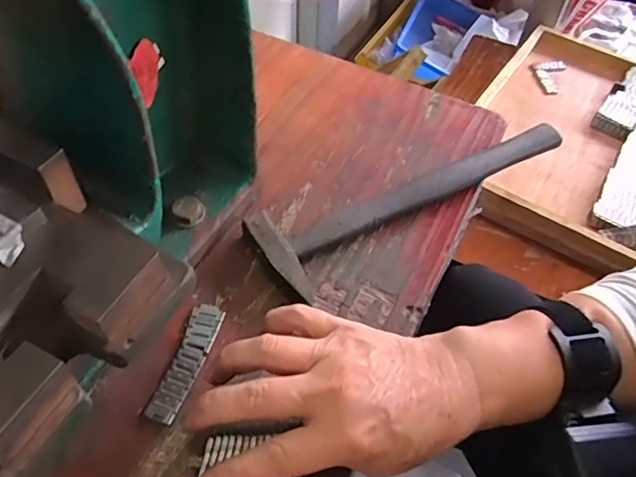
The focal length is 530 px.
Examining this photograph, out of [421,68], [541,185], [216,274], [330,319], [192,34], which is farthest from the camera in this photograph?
[421,68]

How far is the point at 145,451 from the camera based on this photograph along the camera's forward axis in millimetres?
292

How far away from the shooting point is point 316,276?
365 millimetres

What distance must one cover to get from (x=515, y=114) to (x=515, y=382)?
1.980ft

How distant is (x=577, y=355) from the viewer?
0.967 feet

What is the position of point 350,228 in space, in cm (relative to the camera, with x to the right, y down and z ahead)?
(2.3, -0.7, 37.4)

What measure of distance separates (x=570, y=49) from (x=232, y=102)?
738 millimetres

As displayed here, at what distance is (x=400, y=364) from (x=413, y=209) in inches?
6.11

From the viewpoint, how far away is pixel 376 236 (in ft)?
1.271

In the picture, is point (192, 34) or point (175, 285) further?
point (192, 34)

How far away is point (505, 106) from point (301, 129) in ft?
1.491

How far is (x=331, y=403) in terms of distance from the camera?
0.254 m

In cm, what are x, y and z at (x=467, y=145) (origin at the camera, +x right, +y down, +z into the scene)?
(13.0, -8.1, 46.4)

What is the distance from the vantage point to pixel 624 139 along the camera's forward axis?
29.76 inches

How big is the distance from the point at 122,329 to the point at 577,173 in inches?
25.43

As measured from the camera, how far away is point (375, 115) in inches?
18.57

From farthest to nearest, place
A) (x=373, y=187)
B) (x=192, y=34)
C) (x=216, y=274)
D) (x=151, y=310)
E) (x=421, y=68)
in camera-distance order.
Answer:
(x=421, y=68), (x=373, y=187), (x=216, y=274), (x=192, y=34), (x=151, y=310)

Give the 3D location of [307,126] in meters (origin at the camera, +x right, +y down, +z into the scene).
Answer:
(-0.009, -0.097, 0.460)

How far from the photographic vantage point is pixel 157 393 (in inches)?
12.10

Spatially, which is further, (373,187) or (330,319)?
(373,187)

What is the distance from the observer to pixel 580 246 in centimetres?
62.6

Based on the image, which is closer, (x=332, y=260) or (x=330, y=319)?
(x=330, y=319)

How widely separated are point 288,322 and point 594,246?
18.34 inches
